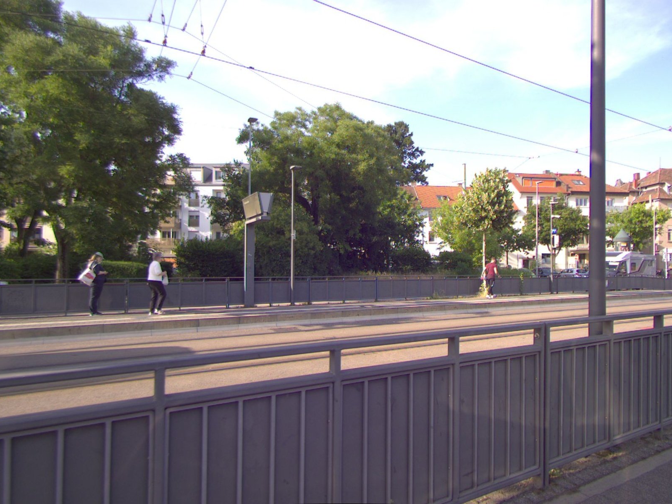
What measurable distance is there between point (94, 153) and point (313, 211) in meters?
14.0

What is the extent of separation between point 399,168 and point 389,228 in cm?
800

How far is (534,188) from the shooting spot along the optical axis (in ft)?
210

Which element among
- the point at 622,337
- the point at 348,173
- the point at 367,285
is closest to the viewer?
the point at 622,337

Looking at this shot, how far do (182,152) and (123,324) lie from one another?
12.0 meters

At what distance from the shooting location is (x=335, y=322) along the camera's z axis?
11211 mm

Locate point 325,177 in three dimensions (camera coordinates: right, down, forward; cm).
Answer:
(-62, -427, 2466)

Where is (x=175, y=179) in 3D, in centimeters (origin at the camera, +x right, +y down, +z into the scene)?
(-732, -315, 1913)

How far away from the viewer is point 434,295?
1650 cm

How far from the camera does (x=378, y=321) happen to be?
11375mm

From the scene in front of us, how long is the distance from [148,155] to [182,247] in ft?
15.8

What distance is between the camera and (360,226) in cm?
3349

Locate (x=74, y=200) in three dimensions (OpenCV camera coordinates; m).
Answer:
(-10.41, -1.95, 16.85)

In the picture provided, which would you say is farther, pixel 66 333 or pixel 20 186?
pixel 20 186

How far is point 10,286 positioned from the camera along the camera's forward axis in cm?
1074

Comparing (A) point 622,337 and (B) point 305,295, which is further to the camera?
(B) point 305,295

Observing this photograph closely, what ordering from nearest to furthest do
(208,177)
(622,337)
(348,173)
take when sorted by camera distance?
(622,337) < (348,173) < (208,177)

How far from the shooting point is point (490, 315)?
499 inches

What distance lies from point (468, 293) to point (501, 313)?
509 centimetres

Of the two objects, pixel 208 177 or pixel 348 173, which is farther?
pixel 208 177

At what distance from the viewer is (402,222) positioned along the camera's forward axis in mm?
37814

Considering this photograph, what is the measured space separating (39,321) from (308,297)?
7812mm

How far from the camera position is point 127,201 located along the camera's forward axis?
20116mm
